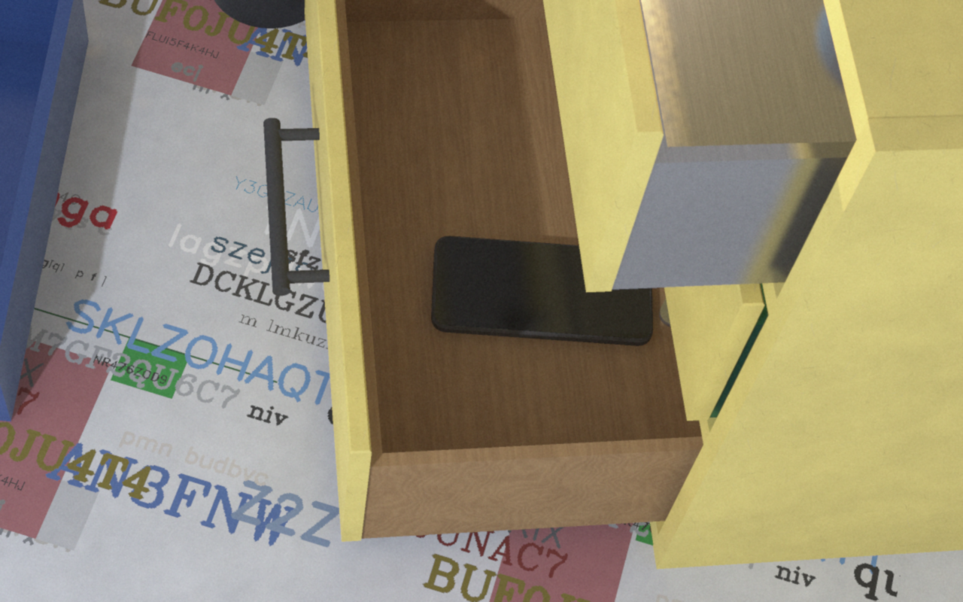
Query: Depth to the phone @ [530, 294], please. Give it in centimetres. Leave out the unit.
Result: 119.4
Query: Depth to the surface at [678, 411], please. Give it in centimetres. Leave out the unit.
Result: 117.3
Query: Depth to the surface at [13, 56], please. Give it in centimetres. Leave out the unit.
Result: 127.3
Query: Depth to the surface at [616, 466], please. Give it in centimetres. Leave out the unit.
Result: 105.3
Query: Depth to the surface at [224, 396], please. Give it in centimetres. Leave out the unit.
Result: 116.6
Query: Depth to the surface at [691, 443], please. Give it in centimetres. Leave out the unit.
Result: 104.4
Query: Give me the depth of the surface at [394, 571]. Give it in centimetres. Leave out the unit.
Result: 112.1
